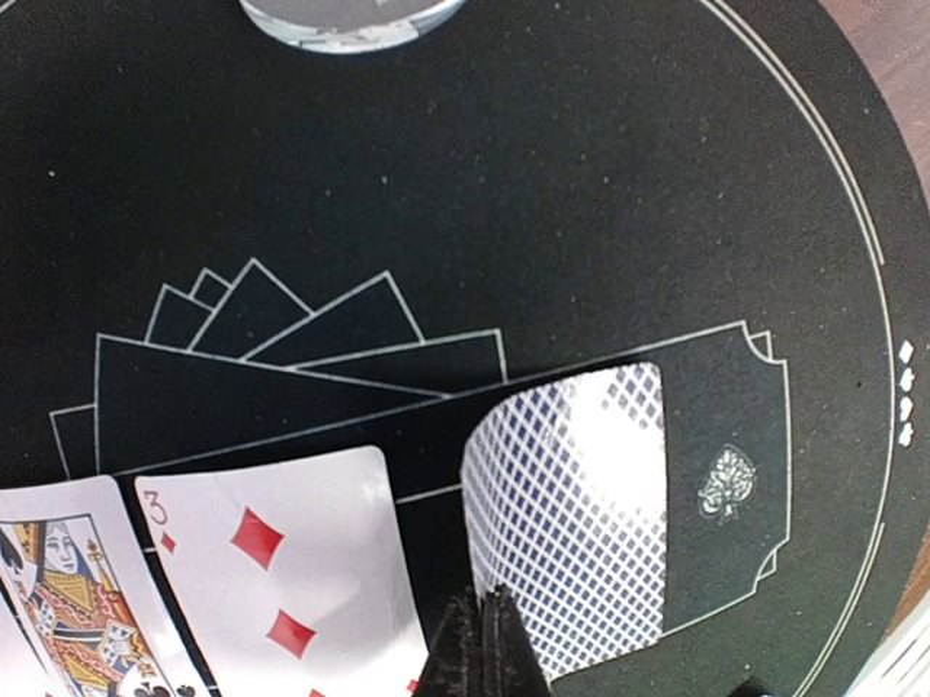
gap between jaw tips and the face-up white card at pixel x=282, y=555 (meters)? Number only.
0.04
